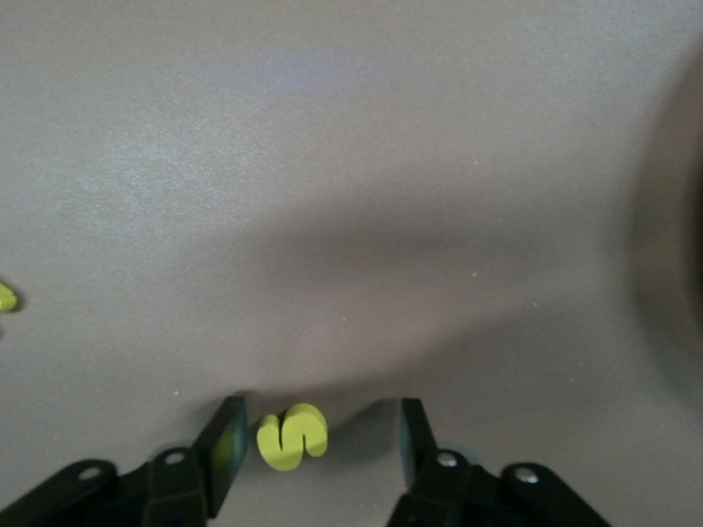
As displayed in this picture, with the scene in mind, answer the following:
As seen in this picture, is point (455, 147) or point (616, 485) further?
point (616, 485)

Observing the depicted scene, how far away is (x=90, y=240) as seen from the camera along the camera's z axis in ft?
0.484

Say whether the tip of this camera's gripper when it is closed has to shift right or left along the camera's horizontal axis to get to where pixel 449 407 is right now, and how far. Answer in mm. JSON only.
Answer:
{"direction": "right", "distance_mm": 48}

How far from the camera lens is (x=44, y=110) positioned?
14.2 cm

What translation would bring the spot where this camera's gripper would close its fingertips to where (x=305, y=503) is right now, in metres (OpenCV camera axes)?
(-0.008, 0.033, 0.001)

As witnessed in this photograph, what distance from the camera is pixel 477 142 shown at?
5.97 inches

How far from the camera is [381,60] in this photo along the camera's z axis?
146 mm

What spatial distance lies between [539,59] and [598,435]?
0.146m

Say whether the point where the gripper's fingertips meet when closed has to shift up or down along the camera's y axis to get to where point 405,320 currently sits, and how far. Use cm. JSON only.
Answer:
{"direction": "up", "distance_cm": 3.9}

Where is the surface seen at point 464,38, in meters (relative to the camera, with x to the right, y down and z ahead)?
(0.038, -0.079, 0.147)

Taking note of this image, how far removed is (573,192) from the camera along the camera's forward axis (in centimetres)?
15.6

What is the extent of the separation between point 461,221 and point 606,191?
55 mm

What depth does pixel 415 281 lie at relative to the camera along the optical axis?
157 millimetres

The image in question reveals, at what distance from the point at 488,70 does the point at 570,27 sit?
0.033 m

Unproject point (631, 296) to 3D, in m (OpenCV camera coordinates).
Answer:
(0.106, 0.012, 0.162)

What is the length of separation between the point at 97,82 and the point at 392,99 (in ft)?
0.328

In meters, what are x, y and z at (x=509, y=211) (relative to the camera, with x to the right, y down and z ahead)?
(0.057, -0.020, 0.155)

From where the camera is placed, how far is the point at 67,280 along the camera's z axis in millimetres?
149

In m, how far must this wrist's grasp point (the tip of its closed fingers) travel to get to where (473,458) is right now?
0.060

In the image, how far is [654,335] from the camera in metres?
0.164

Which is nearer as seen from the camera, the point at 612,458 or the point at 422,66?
the point at 422,66

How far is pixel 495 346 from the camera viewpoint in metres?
0.162

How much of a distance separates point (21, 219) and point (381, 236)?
125 millimetres

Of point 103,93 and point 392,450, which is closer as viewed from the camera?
point 103,93

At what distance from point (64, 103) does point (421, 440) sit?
159 mm
